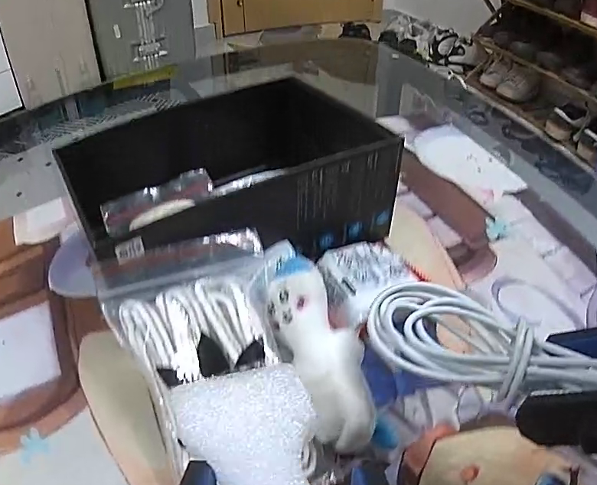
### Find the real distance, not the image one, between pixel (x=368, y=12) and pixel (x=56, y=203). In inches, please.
About 94.3 in apart.

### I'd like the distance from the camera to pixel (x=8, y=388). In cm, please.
Around 21.0 cm.

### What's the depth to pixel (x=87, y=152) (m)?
The depth is 0.270 m.

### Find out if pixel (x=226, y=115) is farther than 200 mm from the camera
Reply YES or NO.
YES

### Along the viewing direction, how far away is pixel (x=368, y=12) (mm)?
I'd say 2318 mm.

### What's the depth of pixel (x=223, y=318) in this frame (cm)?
19.2 cm.

